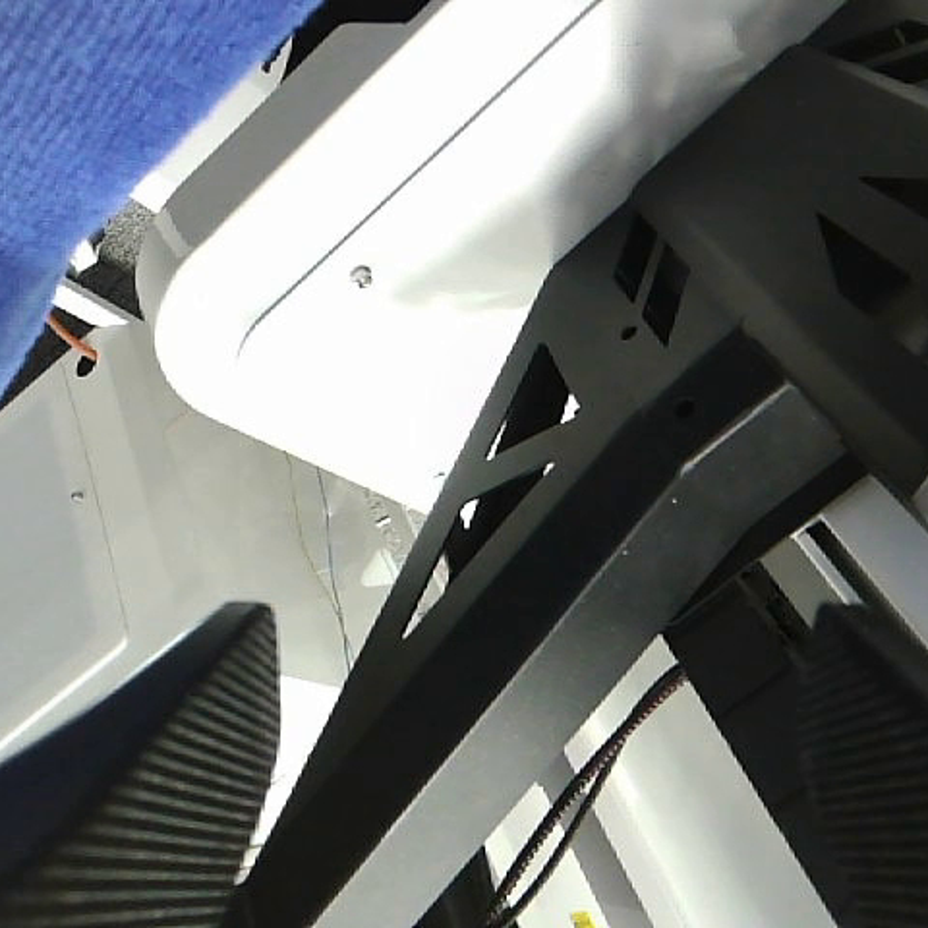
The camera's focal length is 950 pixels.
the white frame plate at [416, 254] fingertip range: 30.1 cm
